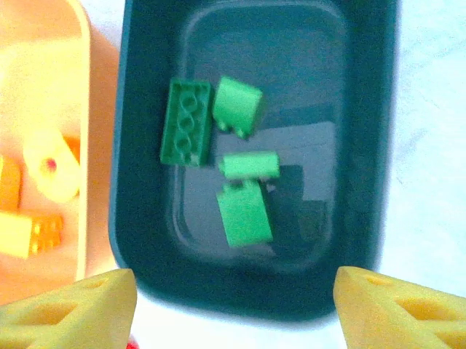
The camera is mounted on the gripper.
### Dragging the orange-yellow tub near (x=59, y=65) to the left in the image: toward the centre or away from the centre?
away from the centre

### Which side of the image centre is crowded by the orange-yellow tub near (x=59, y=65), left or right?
left

